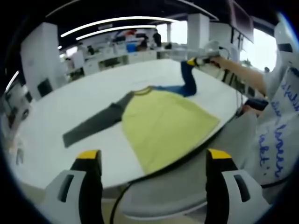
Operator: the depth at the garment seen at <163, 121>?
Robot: Depth: 15.3 in.
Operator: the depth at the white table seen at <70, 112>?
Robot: Depth: 17.7 in.
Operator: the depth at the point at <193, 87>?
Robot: Depth: 21.0 in.
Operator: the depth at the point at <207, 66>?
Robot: Depth: 148.4 in.
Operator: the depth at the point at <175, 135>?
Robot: Depth: 13.2 in.
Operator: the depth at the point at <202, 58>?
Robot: Depth: 15.0 in.
